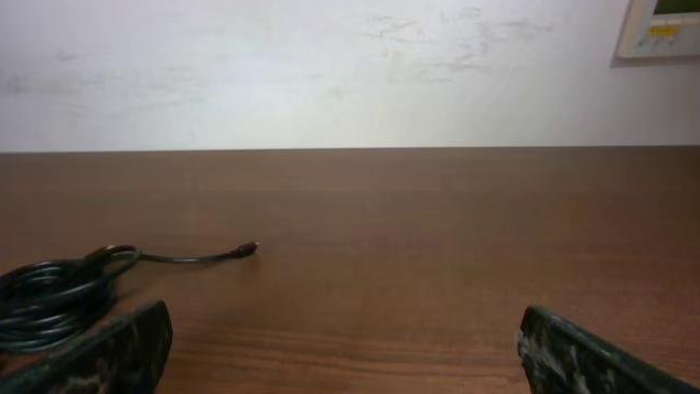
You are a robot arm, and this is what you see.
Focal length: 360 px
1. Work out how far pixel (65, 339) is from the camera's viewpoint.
30 cm.
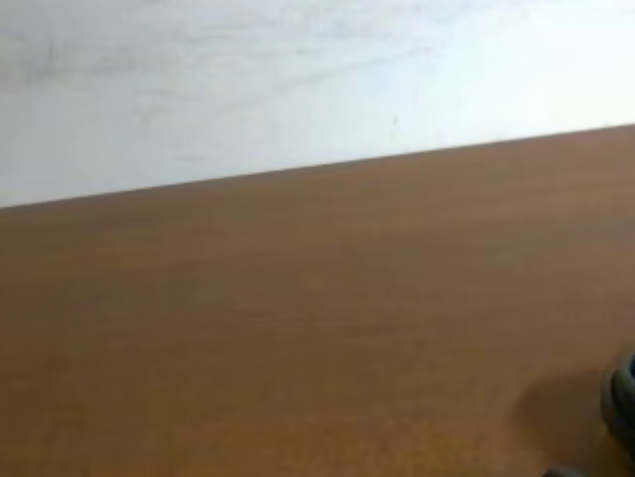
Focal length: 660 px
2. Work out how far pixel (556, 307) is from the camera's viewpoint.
41 cm.
